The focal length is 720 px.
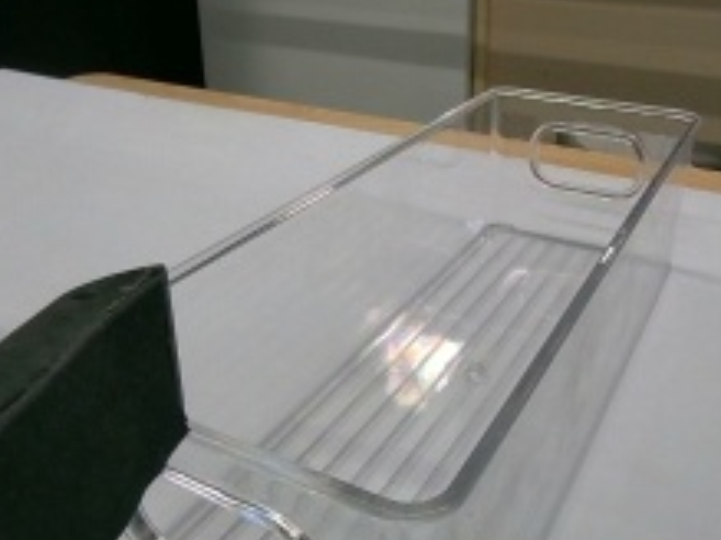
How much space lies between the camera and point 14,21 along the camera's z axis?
57.50 inches

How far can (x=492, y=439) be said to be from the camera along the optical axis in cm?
12.5

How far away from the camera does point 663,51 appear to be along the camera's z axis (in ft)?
4.31

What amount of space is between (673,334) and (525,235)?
101mm

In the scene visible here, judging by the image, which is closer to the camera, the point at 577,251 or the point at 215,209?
the point at 577,251

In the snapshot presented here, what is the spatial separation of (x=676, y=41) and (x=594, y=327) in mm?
1318

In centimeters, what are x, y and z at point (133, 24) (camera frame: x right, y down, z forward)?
(-47.7, -52.3, 156.8)

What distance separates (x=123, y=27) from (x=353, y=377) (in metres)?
1.50

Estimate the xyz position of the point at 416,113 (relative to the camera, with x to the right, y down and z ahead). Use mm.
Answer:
(134, -364, 1654)

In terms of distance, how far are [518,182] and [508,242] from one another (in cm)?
3.0

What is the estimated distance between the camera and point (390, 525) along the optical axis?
113 mm

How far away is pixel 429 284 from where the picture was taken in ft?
1.04

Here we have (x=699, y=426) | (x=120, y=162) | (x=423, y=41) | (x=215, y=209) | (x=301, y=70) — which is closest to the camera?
(x=699, y=426)

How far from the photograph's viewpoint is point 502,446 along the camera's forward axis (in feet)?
0.41

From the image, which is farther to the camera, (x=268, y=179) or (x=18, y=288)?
(x=268, y=179)

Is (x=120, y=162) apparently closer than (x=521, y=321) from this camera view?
No

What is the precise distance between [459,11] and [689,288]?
1.31 m

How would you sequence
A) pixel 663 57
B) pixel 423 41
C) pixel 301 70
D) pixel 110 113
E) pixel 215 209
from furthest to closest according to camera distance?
pixel 301 70 → pixel 423 41 → pixel 663 57 → pixel 110 113 → pixel 215 209

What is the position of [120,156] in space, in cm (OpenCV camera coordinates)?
(-15.5, -7.5, 48.7)

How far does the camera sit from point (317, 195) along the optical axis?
0.23 m

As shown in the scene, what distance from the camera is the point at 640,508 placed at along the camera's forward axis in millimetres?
198

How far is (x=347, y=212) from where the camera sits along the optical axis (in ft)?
0.81
